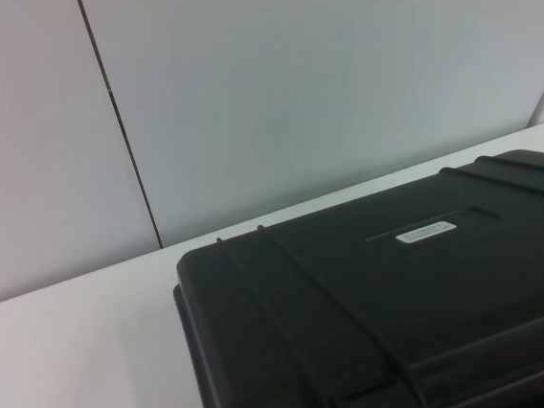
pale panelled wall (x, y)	x=303, y=89
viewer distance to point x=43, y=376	40 cm
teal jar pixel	not visible
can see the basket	no
